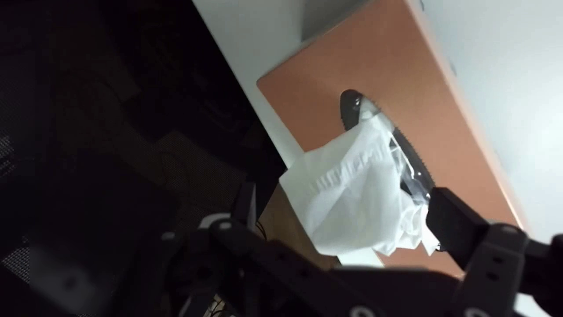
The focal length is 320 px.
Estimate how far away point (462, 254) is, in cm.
13.1
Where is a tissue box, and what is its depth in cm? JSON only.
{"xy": [376, 56], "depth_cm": 20.4}
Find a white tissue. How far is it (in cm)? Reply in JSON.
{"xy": [356, 211], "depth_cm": 18.0}
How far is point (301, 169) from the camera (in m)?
0.190
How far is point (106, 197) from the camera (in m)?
0.448
